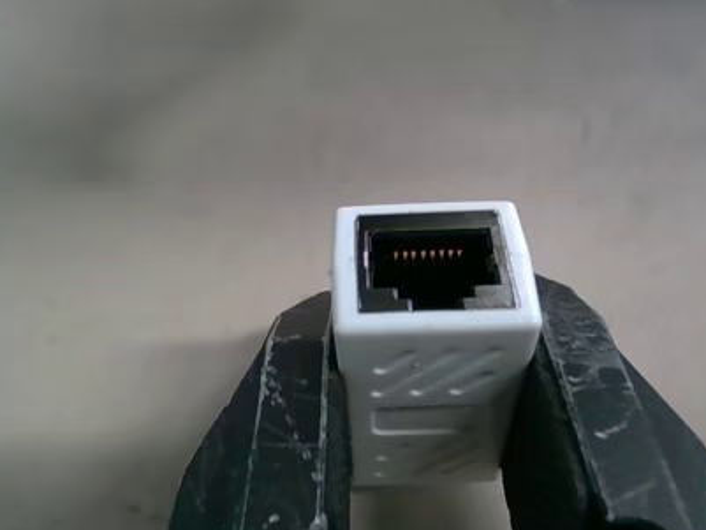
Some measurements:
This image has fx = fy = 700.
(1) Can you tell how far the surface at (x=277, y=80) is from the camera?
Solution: 14.7cm
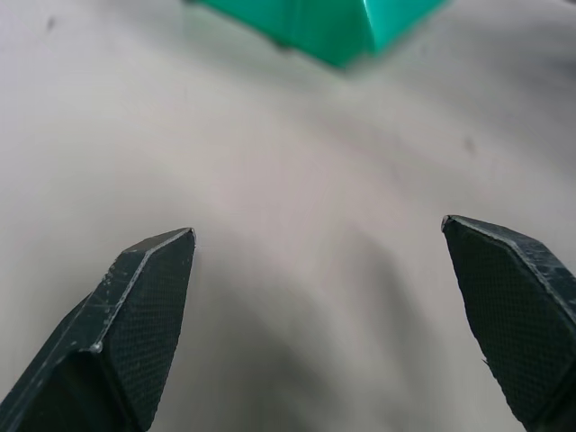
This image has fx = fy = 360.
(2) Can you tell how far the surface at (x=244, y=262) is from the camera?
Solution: 11.6cm
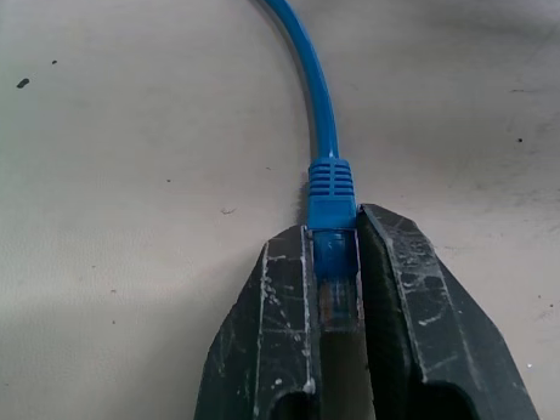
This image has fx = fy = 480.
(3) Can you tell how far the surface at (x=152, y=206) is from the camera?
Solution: 11.1cm
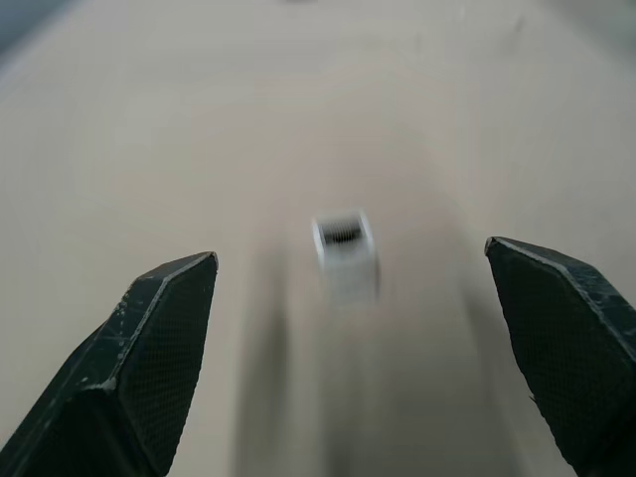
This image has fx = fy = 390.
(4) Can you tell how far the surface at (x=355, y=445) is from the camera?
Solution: 10.6cm
